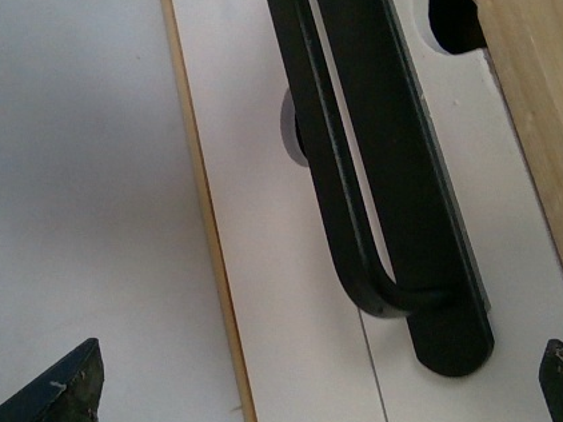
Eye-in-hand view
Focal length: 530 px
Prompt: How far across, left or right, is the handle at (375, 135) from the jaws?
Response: right 2.5 centimeters

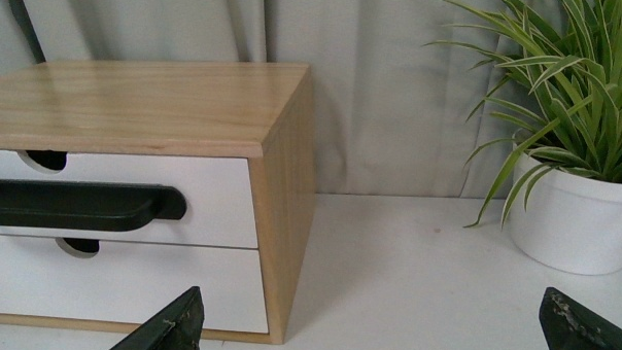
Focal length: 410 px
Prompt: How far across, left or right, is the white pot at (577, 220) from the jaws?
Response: right 26.3 centimeters

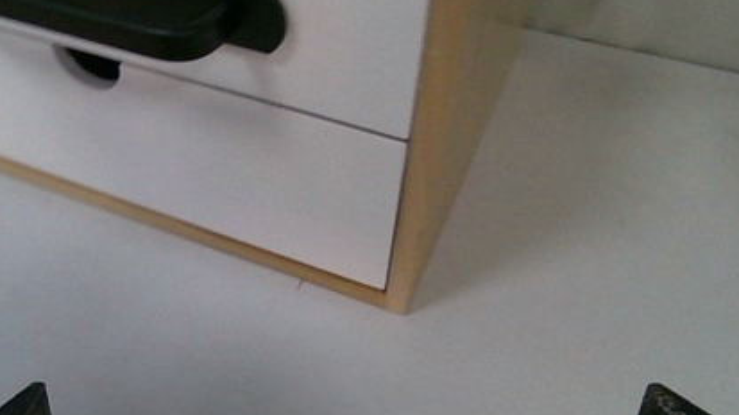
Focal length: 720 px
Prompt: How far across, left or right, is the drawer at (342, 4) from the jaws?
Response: right 1.7 centimeters

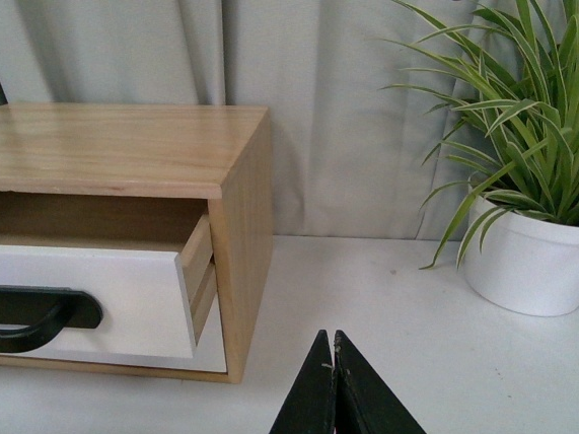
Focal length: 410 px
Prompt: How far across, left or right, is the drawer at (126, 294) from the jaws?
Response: left 10.4 centimeters

